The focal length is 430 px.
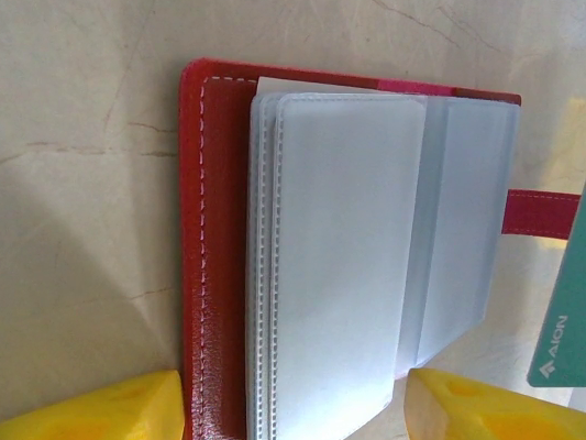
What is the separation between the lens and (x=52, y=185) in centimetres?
6.7

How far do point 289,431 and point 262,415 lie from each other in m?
0.012

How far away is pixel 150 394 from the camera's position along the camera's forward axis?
76 millimetres

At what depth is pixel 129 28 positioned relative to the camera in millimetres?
70

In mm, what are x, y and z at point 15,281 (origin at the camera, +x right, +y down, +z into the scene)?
(-43, 10, 66)

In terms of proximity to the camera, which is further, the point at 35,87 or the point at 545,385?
the point at 545,385

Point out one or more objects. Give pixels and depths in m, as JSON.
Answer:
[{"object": "open card holder", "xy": [230, 294], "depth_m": 0.089}]

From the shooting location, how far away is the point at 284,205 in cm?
8.6

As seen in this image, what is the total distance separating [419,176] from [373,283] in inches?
1.35

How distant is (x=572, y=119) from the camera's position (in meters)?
0.265

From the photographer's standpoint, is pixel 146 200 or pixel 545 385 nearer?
pixel 146 200

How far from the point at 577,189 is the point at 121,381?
0.338 meters

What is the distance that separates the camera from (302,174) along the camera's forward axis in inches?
3.48

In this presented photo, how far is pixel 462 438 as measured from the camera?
0.209 ft

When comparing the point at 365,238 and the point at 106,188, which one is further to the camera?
the point at 365,238

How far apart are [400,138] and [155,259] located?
6.8 centimetres

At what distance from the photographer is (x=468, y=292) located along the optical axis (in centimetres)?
17.5

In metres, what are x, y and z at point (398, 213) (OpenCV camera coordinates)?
(0.029, -0.002, 0.121)
